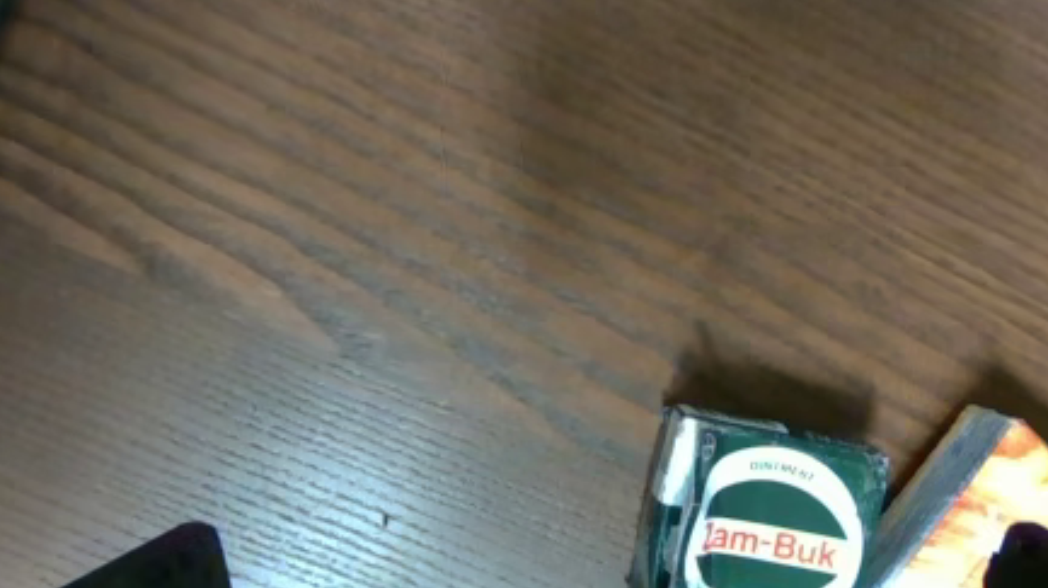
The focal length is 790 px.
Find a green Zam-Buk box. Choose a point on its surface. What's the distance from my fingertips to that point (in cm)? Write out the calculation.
Where the fingertips would meet: pixel (593, 572), depth ≈ 9.5 cm
Green Zam-Buk box: pixel (766, 497), depth ≈ 21.4 cm
Ahead = object depth − fingertip depth = 21.4 − 9.5 = 11.9 cm
Right of the fingertips ≈ 4.6 cm
Down from the fingertips ≈ 2.2 cm
Total distance = √(ahead² + right² + down²) = √(11.9² + 4.6² + 2.2²) = 12.9 cm
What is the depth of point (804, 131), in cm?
24.1
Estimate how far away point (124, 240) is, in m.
0.226
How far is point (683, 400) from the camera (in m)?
0.241
